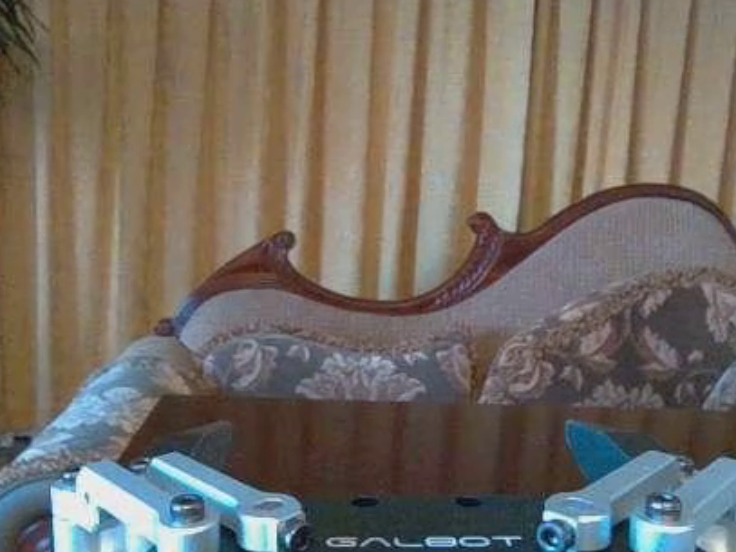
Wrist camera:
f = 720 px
The camera is separated from the surface at (x=393, y=57) by 2.45 meters.
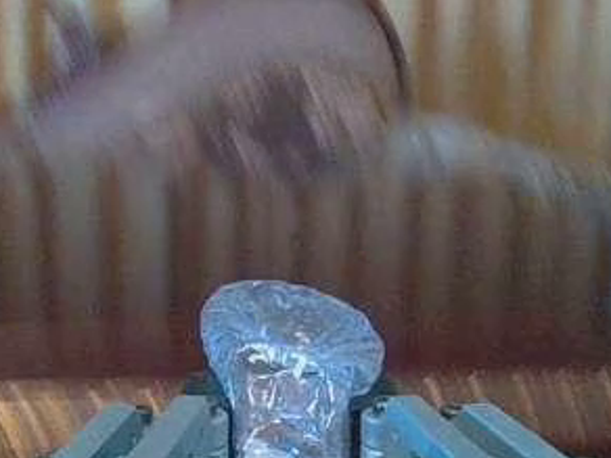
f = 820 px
The camera is separated from the surface at (x=59, y=76) by 1.86 meters.
